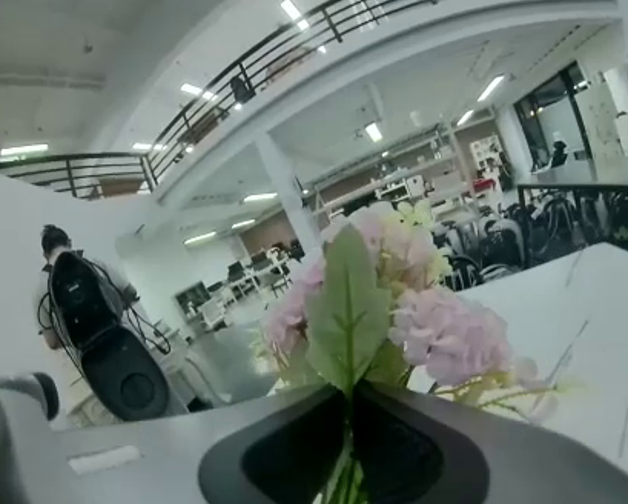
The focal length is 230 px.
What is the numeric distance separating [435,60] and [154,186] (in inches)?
195.45

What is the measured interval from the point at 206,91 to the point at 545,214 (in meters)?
4.625

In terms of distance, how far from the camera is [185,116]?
3.417 meters

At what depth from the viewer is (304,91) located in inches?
98.74

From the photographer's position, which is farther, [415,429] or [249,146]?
[249,146]

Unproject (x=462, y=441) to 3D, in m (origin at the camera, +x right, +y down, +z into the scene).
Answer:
(0.053, 0.071, 0.059)

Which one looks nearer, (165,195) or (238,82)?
(238,82)

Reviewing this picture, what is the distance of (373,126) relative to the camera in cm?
371.3

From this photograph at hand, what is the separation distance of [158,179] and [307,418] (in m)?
5.318

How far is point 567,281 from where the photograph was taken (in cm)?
24.0

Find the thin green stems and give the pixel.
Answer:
(329, 495)

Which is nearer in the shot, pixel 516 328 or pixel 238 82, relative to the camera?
pixel 516 328

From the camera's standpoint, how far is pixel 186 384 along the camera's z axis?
5.589 ft

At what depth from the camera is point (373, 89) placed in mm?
2684

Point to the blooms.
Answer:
(401, 311)

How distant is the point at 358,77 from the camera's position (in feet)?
7.414

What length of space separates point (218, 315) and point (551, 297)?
550.0 centimetres

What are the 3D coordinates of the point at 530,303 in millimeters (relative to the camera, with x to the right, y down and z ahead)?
(334, 77, 260)

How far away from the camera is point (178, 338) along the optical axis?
161.5 cm
